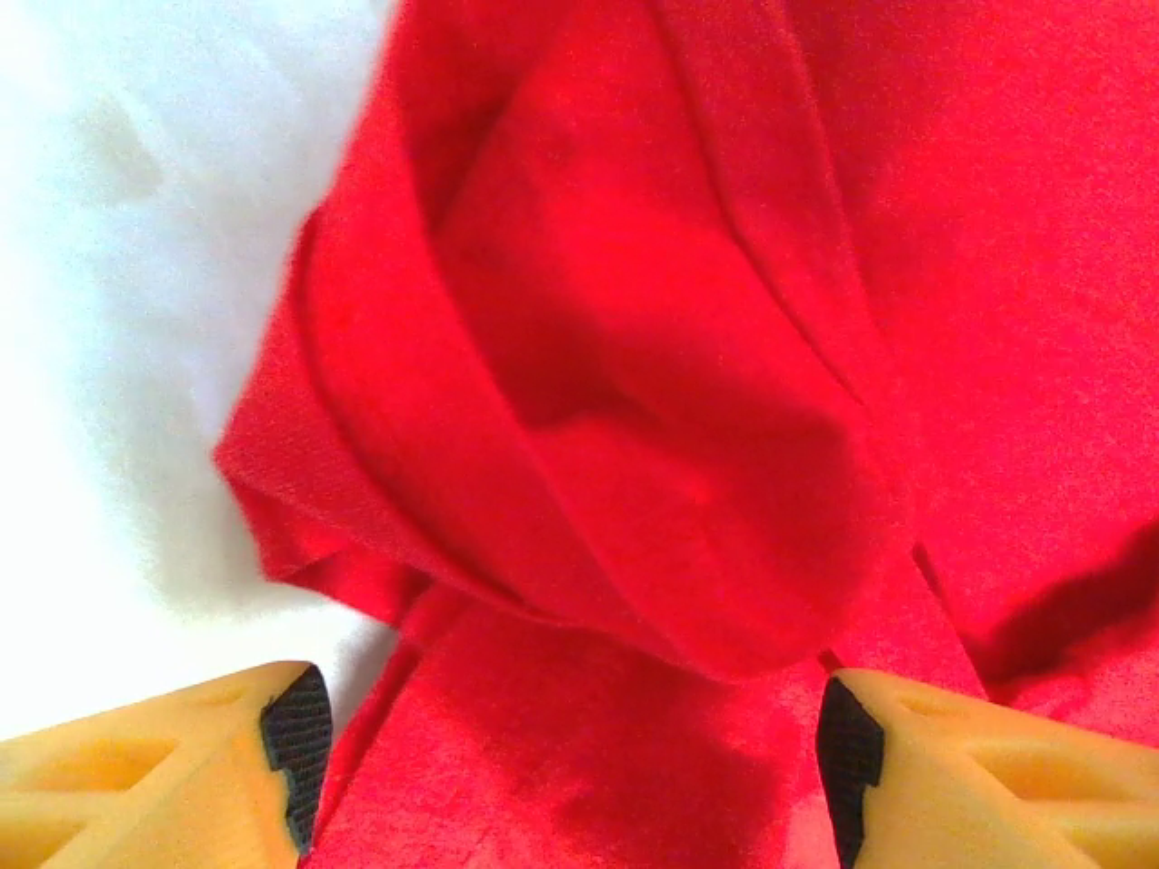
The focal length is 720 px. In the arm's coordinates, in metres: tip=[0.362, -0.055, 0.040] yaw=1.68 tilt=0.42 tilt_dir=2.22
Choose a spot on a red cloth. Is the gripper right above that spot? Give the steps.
Red cloth: at (710, 362)
Going straight down, the gripper lands at: (544, 655)
Offset right in the image ≈ 0.022 m
Offset up in the image ≈ 0.043 m
Image right, in the arm's axes = (cos(yaw), sin(yaw)) = (cos(1.68), sin(1.68)) = (-0.109, 0.994)
Image up, in the arm's axes = (-sin(yaw), cos(yaw)) = (-0.994, -0.109)
Move = offset right · image right + offset up · image up = 0.022 · (-0.109, 0.994) + 0.043 · (-0.994, -0.109) = (-0.045, 0.017) m
Target = tip + move = (0.362, -0.055) + (-0.045, 0.017) = (0.317, -0.038) m
Length of the move = √((-0.045)² + 0.017²) = 0.048 m
Lined up (within 0.02 m)? 0.048 ≥ 0.02, so no
